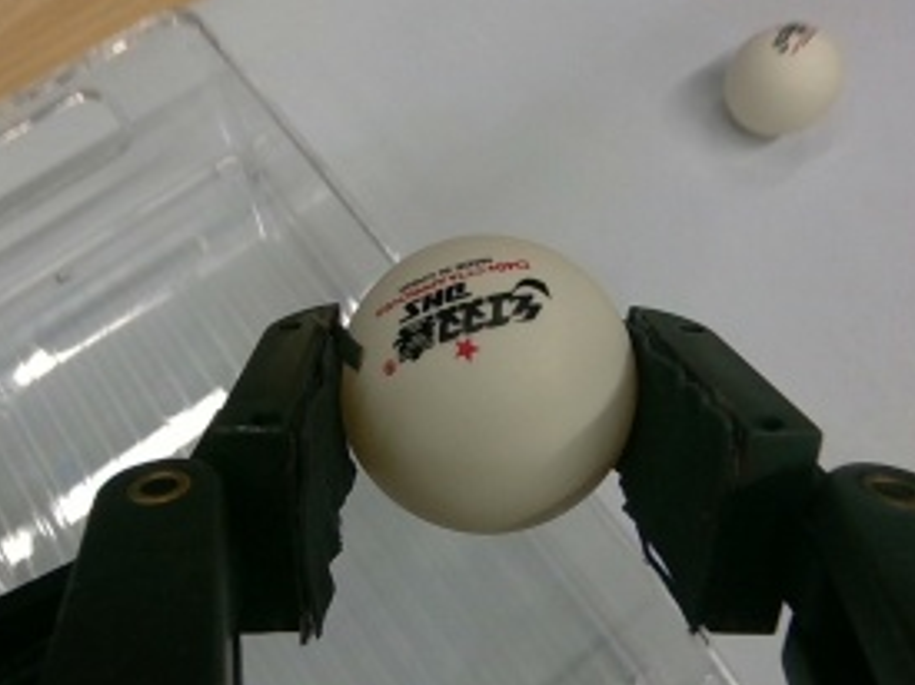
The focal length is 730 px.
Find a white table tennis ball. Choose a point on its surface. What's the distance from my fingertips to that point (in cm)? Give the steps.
Where the fingertips would meet: at (477, 390), depth ≈ 11.4 cm
White table tennis ball: at (786, 68), depth ≈ 25.3 cm
Ahead = object depth − fingertip depth = 25.3 − 11.4 = 13.9 cm
Right of the fingertips ≈ 12.1 cm
Down from the fingertips ≈ -10.5 cm
Total distance = √(ahead² + right² + down²) = √(13.9² + 12.1² + (-10.5)²) = 21.2 cm
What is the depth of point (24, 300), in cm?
26.8
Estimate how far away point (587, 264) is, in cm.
27.0
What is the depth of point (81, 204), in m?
0.28
